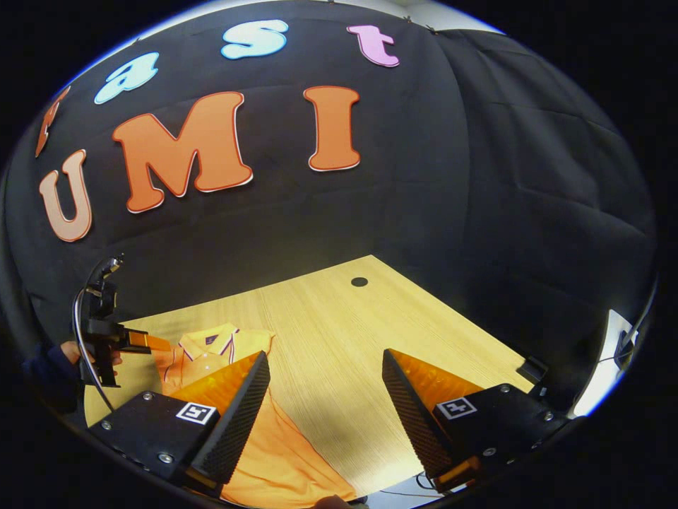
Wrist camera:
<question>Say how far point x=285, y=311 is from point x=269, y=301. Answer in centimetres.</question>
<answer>approx 7.9 cm</answer>
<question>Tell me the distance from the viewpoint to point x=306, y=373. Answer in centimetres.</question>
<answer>It's roughly 38.8 cm from the lens.</answer>
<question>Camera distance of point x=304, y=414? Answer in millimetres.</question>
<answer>That's 296 mm.</answer>
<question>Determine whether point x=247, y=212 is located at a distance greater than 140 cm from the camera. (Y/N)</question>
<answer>N.</answer>
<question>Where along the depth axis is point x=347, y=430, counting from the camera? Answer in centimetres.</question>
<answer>Point x=347, y=430 sits about 26.1 cm away.</answer>
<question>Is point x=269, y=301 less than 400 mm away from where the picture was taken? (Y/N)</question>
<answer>N.</answer>
